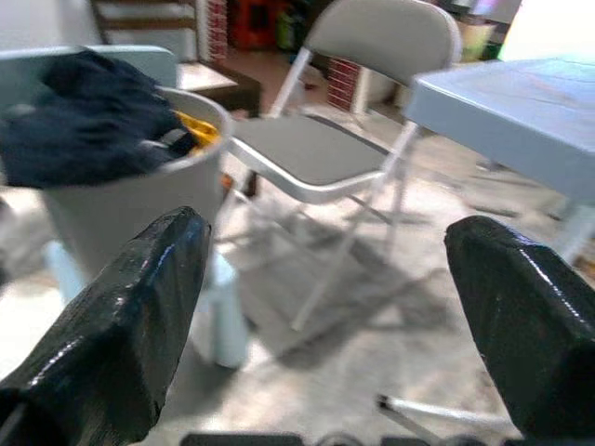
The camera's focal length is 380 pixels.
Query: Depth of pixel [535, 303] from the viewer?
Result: 2.6 in.
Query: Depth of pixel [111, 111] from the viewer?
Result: 20.3 in.
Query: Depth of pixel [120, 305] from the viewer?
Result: 2.4 in.
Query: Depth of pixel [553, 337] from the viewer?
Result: 2.5 in.
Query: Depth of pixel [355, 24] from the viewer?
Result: 39.6 in.
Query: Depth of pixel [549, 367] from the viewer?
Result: 2.5 in.
